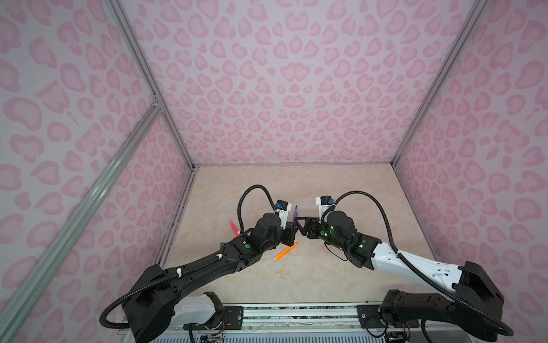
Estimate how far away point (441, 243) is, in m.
0.922
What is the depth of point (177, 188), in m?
1.153
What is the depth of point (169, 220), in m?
1.057
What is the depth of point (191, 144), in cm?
115.3
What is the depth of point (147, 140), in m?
0.901
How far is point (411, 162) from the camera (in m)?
1.130
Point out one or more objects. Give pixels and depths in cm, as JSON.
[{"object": "aluminium base rail", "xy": [257, 317], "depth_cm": 76.1}]
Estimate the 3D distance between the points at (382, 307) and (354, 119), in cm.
80.3
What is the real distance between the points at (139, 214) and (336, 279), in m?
0.819
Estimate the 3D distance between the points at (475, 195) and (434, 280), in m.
0.511
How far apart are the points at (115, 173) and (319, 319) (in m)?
0.845
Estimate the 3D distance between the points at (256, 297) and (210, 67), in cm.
91.8
